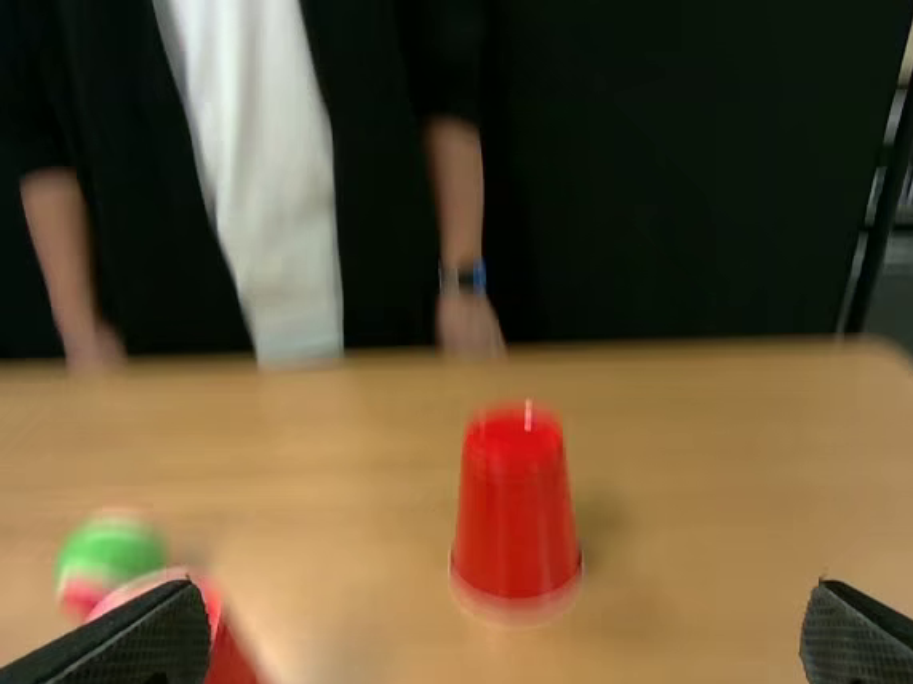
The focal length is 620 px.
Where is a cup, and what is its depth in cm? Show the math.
Position in the image: (517, 560)
Edge pixels: (516, 406), (516, 614)
Apparent size = 614 - 406 = 208 px
True size ≈ 13.8 cm
Depth = focal length * true size / apparent size = 620 * 13.8 / 208 = 41.1 cm
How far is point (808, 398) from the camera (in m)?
0.625
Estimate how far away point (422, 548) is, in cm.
46.2
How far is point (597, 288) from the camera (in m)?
0.971
